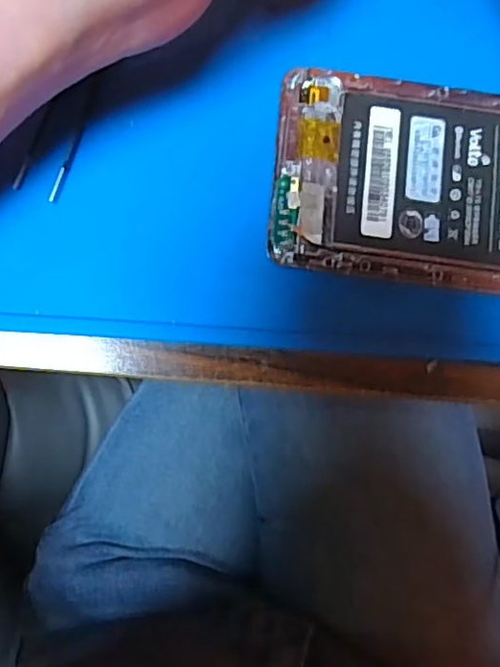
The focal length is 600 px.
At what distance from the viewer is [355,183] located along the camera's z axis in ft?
0.68

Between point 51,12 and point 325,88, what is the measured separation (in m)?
0.11

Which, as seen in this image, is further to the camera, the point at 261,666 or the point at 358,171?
the point at 261,666

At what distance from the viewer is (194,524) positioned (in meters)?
0.41

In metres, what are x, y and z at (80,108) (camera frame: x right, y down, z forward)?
(-0.058, -0.077, 0.192)

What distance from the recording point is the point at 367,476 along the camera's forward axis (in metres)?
0.36

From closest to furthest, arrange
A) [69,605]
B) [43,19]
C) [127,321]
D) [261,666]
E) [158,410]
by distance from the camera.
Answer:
[43,19] → [127,321] → [261,666] → [69,605] → [158,410]

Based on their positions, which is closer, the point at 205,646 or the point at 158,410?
the point at 205,646

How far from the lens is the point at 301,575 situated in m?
0.39

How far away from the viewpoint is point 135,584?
39.3 cm

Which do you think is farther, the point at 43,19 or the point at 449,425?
the point at 449,425

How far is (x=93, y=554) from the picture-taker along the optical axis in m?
0.40

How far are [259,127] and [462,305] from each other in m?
0.09

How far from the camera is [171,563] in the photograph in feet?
1.30

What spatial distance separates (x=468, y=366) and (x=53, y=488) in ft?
1.32

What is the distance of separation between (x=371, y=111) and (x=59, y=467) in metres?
0.42

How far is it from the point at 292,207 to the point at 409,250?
0.04 meters

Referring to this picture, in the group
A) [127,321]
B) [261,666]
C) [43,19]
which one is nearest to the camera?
[43,19]

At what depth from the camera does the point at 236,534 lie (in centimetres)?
42.2

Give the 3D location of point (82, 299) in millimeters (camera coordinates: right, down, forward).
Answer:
(-56, -12, 192)

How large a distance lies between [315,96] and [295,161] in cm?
2.5

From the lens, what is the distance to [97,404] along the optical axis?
1.759 feet

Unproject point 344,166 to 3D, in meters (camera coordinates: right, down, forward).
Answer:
(0.031, -0.059, 0.207)
